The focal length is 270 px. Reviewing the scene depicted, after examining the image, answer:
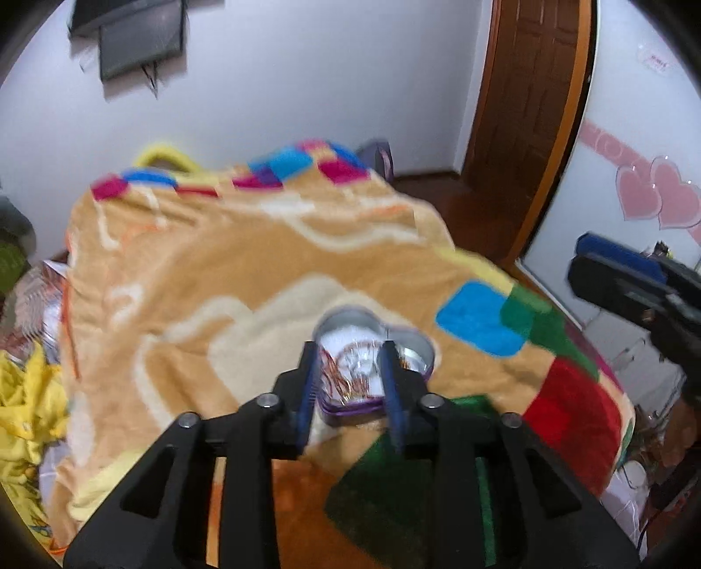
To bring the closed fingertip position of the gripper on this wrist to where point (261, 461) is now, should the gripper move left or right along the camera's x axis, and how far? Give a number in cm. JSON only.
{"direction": "left", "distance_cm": 2.2}

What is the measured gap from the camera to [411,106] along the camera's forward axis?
1.416 meters

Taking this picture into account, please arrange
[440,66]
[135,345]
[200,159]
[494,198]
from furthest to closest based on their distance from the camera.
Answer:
[494,198] > [440,66] > [200,159] > [135,345]

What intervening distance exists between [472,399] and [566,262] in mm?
1115

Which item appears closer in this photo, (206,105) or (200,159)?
(206,105)

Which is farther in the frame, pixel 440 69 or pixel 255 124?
pixel 440 69

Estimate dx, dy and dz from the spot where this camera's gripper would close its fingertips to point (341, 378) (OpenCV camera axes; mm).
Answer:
(-6, 37, 62)

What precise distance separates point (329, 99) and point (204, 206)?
1.099 metres

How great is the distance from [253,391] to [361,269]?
7.00 inches

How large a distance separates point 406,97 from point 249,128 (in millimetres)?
967

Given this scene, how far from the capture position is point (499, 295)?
29.7 cm

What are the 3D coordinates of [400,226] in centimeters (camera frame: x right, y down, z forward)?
(9.0, -10.2, 47.6)

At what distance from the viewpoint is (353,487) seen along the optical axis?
0.479 feet

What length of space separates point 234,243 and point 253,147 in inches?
44.63

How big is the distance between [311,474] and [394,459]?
5.9 centimetres

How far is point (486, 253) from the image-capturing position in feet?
4.423

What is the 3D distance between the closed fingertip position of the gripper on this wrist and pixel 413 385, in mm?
47

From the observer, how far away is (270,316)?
0.827ft

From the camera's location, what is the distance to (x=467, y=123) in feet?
5.480

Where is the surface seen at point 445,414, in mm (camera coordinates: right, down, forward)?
(29, 40, 71)

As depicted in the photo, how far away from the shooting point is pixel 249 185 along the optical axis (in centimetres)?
60.4

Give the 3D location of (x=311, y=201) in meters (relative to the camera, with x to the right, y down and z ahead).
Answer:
(-0.086, -0.178, 0.572)

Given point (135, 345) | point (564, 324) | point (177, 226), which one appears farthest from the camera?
point (177, 226)

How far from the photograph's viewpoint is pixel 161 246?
33.9 centimetres

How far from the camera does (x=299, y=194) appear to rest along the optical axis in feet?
1.944

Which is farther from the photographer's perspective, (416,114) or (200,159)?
(416,114)

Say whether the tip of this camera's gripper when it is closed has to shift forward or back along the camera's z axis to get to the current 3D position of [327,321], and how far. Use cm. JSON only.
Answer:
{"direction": "forward", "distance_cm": 9.9}
